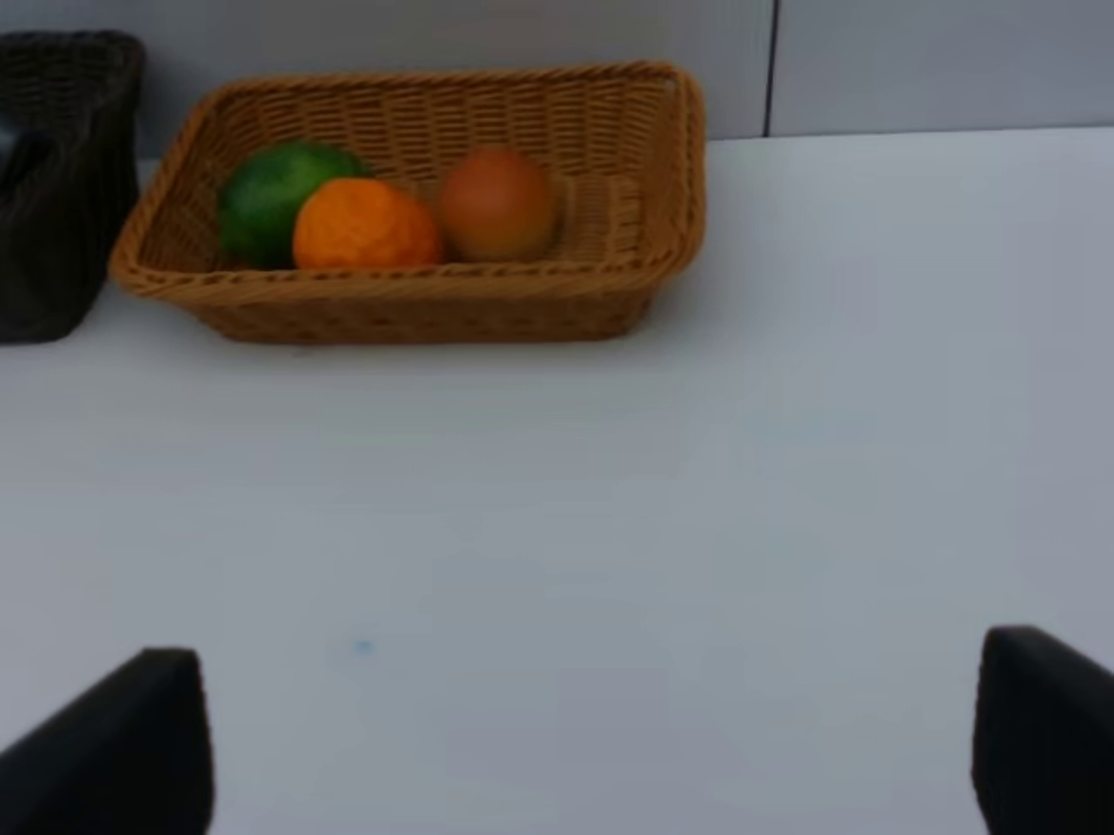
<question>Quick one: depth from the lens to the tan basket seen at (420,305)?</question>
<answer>The depth is 0.514 meters.</answer>
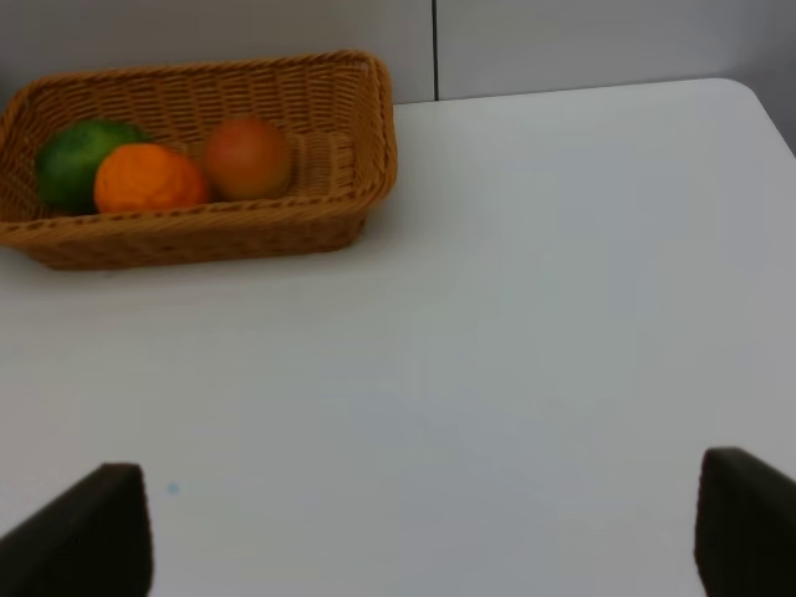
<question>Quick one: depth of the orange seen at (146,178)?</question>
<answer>The depth is 0.491 meters.</answer>
